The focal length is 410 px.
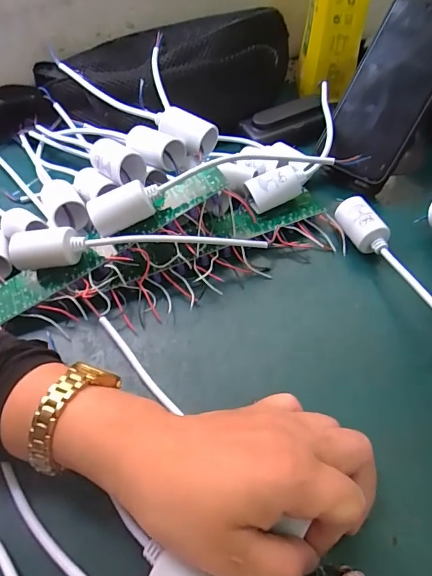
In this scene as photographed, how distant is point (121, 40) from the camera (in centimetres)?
44.0

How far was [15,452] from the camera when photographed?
0.229 metres

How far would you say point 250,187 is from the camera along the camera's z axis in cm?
34.4

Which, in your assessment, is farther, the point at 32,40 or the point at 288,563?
the point at 32,40

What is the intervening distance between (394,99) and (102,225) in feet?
0.863

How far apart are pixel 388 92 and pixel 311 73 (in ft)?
0.413

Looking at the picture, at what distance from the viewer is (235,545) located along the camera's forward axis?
0.175 m

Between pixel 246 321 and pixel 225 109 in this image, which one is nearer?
pixel 246 321

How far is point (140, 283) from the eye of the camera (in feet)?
1.053

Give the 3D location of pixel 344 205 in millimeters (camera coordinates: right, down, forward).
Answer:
(106, -69, 335)

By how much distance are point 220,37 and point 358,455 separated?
1.245 ft

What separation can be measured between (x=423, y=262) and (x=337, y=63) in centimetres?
23.8

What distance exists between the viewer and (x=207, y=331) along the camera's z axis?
0.309m

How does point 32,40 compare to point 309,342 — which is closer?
point 309,342

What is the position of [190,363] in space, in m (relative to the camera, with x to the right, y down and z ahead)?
(-0.018, 0.053, 0.296)

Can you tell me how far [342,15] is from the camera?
39.1cm

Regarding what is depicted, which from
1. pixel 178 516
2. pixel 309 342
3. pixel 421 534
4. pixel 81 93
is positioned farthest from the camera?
pixel 81 93

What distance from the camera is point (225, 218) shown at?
1.165 feet

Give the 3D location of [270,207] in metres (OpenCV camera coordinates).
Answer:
(0.047, -0.069, 0.349)

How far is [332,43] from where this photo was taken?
0.415 m

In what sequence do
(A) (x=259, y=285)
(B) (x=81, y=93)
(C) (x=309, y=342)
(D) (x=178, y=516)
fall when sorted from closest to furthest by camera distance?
(D) (x=178, y=516) → (C) (x=309, y=342) → (A) (x=259, y=285) → (B) (x=81, y=93)

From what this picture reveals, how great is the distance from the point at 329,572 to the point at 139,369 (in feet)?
0.524

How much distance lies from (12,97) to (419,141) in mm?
433
